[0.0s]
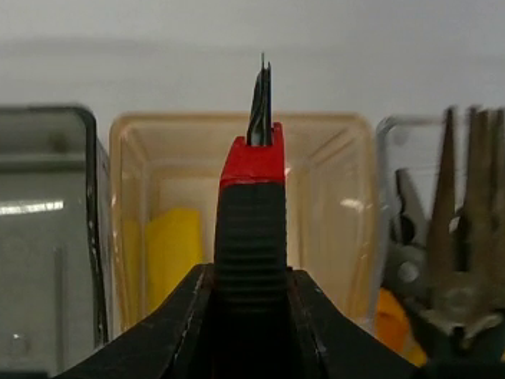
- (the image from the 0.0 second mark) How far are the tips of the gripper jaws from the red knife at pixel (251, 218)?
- 33 mm.
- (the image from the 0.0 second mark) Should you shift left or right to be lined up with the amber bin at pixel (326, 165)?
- Right.
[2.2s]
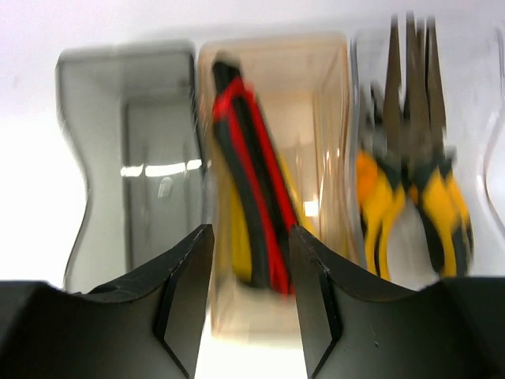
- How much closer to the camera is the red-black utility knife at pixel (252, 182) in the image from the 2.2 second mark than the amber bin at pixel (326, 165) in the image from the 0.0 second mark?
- 32 mm.
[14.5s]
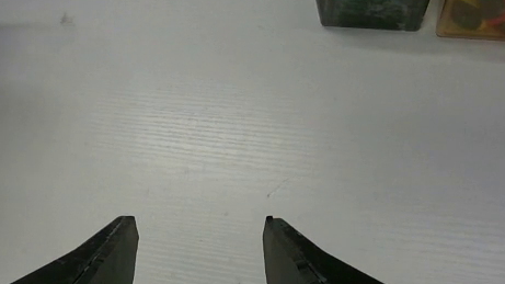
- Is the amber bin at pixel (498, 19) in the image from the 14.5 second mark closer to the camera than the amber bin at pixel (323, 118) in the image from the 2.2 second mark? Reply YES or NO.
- NO.
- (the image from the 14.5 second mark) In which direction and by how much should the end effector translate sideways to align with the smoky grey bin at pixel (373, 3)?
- 119 mm right.
